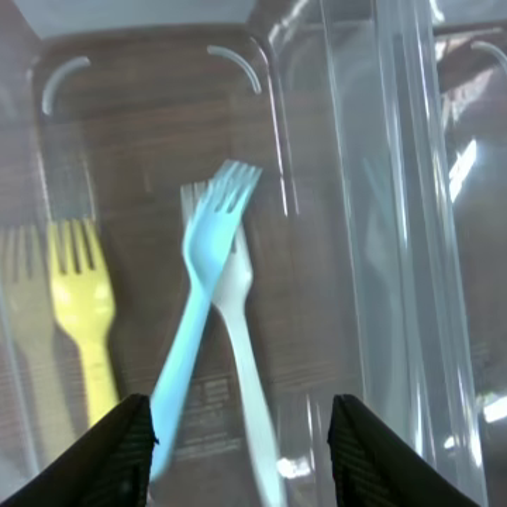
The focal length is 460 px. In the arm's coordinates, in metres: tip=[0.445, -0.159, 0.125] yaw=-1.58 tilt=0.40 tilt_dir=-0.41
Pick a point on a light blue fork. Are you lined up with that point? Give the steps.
Light blue fork: at (211, 226)
Where the gripper would land: (201, 300)
Gap right in the picture ≈ 0.006 m
Gap up in the picture ≈ 0.037 m
Picture right, in the arm's axes = (cos(yaw), sin(yaw)) = (cos(-1.58), sin(-1.58)) = (-0.009, -1.000)
Picture up, in the arm's axes = (-sin(yaw), cos(yaw)) = (1.000, -0.009)
Move = gap right × picture right + gap up × picture up = 0.006 × (-0.009, -1.000) + 0.037 × (1.000, -0.009) = (0.037, -0.006) m
Target = tip + move = (0.445, -0.159) + (0.037, -0.006) = (0.482, -0.165) m
Distance to move = √(0.037² + (-0.006)²) = 0.037 m
Lined up (within 0.02 m)? 0.037 ≥ 0.02, so no
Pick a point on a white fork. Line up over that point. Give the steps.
White fork: at (234, 286)
Where the gripper would land: (201, 300)
Gap right in the picture ≈ 0.017 m
Gap up in the picture ≈ 0.006 m
Picture right, in the arm's axes = (cos(yaw), sin(yaw)) = (cos(-1.58), sin(-1.58)) = (-0.009, -1.000)
Picture up, in the arm's axes = (-sin(yaw), cos(yaw)) = (1.000, -0.009)
Move = gap right × picture right + gap up × picture up = 0.017 × (-0.009, -1.000) + 0.006 × (1.000, -0.009) = (0.006, -0.017) m
Target = tip + move = (0.445, -0.159) + (0.006, -0.017) = (0.451, -0.176) m
Distance to move = √(0.006² + (-0.017)²) = 0.018 m
Already lined up (within 0.02 m)? 0.018 < 0.02, so yes
